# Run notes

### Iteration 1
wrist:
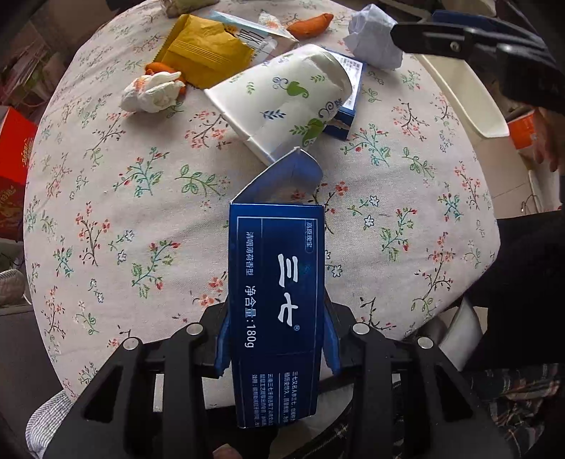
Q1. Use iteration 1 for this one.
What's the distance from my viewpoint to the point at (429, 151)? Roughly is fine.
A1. Roughly 18 cm.


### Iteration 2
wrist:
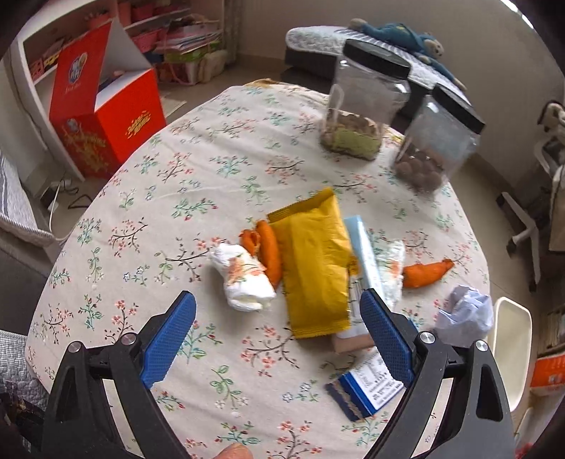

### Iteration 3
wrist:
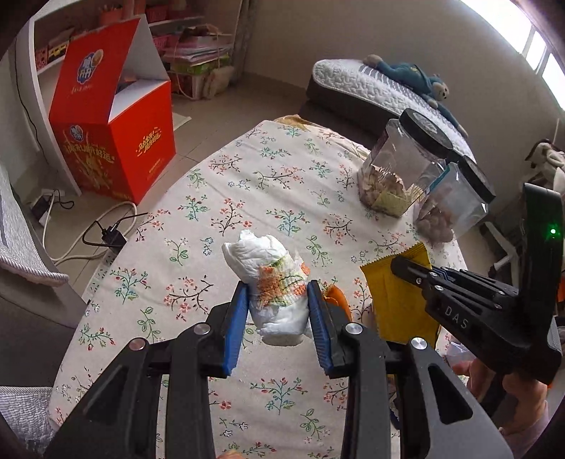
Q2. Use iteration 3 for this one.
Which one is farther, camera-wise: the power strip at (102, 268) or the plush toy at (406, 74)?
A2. The plush toy.

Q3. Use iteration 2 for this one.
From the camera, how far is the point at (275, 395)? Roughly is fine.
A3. Estimated at 15 cm.

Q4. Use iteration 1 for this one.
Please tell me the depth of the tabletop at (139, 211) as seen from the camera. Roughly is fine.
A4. Its depth is about 15 cm.

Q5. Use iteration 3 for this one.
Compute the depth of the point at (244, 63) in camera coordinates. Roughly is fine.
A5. That's 98 cm.

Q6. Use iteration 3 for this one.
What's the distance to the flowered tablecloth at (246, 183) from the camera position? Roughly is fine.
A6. Roughly 31 cm.

